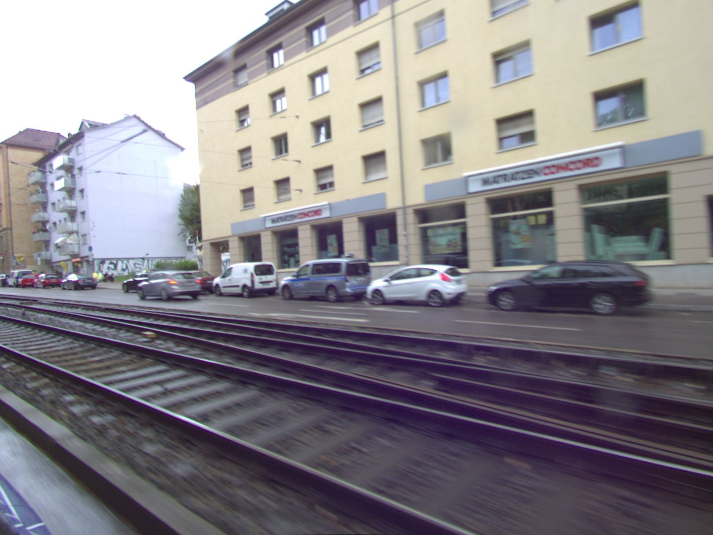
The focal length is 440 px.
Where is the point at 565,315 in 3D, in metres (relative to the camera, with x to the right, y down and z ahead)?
(5.53, 1.23, 11.84)

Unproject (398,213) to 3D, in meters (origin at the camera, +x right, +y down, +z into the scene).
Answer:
(2.11, -2.65, 22.41)

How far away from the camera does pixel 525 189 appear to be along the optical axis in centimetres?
1832

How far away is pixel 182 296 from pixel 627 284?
18104 mm

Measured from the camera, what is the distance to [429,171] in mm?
21249

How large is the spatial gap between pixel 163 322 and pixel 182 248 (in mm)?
53610

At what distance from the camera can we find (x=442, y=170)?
68.1 feet

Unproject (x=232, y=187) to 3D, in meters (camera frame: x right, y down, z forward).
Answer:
(-8.88, -5.56, 31.78)

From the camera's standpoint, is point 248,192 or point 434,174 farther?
point 248,192

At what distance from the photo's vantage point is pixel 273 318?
1169cm

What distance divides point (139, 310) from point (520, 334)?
38.9 feet

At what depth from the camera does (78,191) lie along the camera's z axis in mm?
54496

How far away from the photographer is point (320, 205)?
2598 centimetres

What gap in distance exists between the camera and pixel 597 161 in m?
16.5

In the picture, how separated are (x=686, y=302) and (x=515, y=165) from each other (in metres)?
8.18

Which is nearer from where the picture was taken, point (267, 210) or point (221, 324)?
point (221, 324)

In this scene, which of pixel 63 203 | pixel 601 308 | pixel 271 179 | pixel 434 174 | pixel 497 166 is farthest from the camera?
pixel 63 203

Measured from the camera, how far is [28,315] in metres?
15.1

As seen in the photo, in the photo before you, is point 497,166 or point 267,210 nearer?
point 497,166

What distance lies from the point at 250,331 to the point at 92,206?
52.3 metres

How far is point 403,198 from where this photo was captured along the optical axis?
22.1 m

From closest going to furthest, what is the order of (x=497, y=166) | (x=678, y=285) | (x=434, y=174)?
1. (x=678, y=285)
2. (x=497, y=166)
3. (x=434, y=174)

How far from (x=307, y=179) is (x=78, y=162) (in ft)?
138
